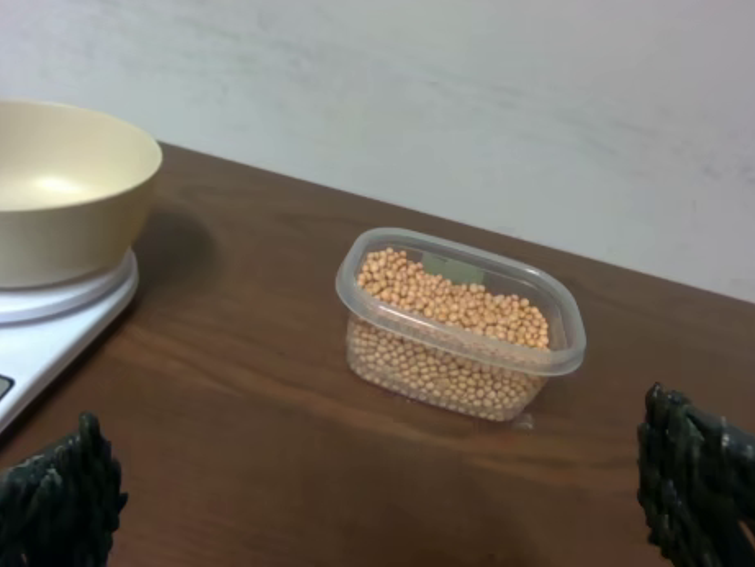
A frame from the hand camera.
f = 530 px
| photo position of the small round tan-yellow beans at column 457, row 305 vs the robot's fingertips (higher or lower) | higher |
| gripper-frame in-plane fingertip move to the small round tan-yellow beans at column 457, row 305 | 0.065 m to the right / 0.106 m down |
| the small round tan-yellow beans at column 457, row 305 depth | 0.372 m |
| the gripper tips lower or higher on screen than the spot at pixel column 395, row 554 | higher |
